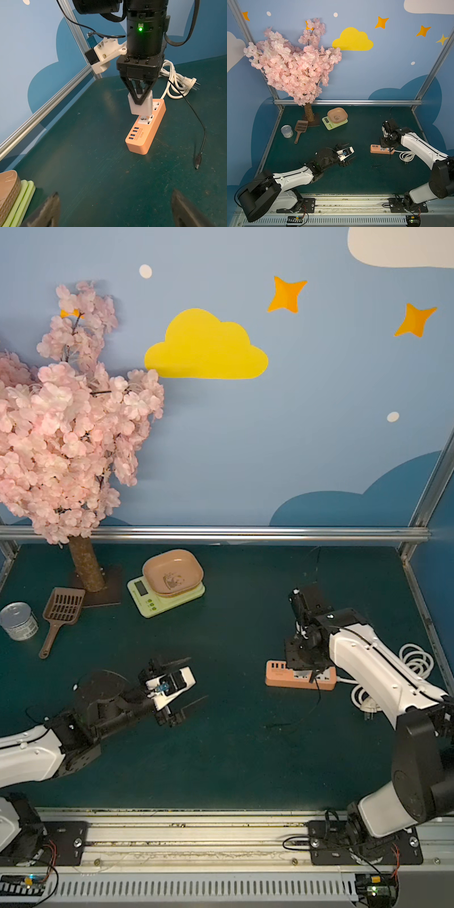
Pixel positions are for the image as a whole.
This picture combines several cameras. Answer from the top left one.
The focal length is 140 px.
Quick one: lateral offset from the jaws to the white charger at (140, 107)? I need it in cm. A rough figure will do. Approximately 6cm right.
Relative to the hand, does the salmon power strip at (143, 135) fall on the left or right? Should be right.
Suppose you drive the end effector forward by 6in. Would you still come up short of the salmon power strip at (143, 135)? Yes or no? yes
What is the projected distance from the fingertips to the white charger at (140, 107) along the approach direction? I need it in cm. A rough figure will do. About 22cm, forward only.
